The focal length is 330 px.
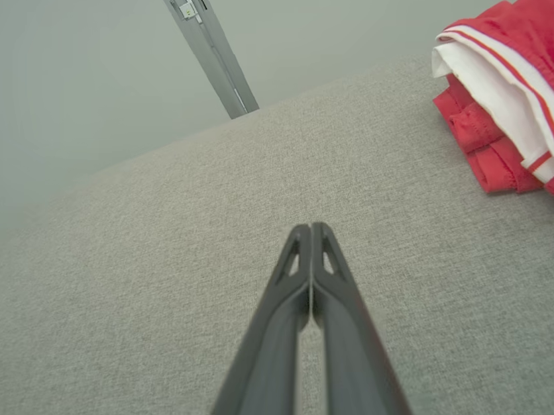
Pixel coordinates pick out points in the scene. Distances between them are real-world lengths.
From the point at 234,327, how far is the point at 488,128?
19.6cm

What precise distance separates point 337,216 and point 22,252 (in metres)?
0.371

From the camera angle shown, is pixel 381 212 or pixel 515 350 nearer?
pixel 515 350

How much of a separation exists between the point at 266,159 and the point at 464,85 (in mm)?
171

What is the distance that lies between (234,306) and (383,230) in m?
0.104

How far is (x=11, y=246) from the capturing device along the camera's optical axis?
409 mm

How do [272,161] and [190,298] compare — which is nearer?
[190,298]

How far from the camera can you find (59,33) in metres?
0.600

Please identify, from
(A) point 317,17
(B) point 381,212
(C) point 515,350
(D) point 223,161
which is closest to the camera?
(C) point 515,350

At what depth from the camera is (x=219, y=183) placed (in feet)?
1.011

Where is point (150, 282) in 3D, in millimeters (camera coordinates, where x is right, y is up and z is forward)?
(-95, -57, 251)

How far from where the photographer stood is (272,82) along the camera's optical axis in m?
0.667

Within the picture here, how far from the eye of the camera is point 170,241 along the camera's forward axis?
0.905 ft

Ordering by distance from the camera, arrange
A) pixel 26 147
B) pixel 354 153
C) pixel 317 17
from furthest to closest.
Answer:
pixel 26 147 → pixel 317 17 → pixel 354 153

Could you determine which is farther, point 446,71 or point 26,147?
point 26,147

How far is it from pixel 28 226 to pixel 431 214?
48.2cm

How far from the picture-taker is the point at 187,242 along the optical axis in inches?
10.47

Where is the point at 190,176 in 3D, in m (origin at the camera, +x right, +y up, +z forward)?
(-0.089, 0.032, 0.344)

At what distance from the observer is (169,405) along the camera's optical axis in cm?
17.7

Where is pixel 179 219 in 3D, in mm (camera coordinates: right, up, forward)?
(-85, -11, 293)

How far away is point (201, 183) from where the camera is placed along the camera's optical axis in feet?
1.058

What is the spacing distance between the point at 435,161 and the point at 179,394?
21.4cm

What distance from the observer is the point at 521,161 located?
0.572 ft
